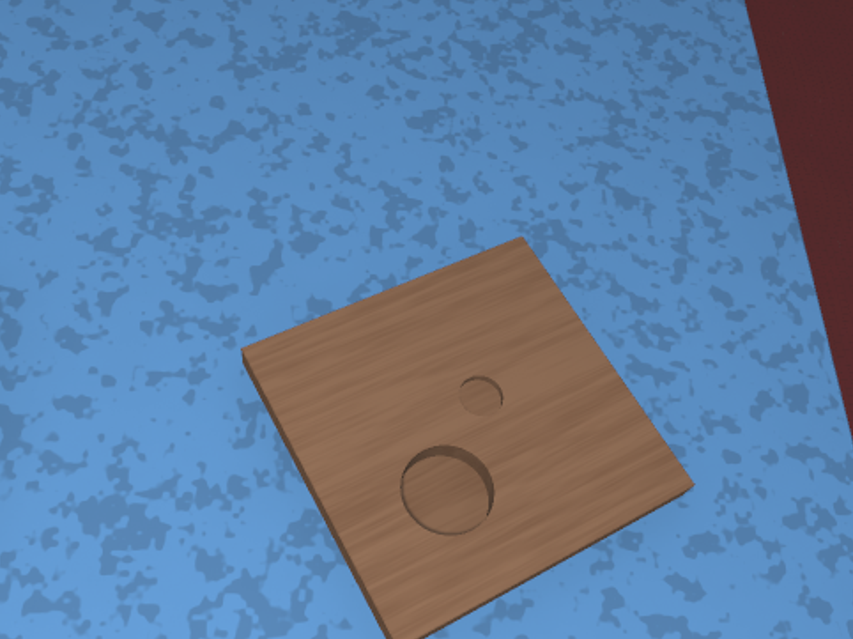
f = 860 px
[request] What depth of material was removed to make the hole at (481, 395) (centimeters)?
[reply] About 0.4 centimeters
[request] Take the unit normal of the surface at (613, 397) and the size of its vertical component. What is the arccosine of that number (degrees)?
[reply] About 0°
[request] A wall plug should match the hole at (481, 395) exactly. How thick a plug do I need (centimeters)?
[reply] About 1.7 centimeters
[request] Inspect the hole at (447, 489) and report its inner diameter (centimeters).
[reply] About 3.4 centimeters
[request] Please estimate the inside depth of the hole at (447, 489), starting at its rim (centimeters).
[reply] About 1.1 centimeters
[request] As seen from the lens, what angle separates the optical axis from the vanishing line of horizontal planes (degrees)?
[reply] About 58°
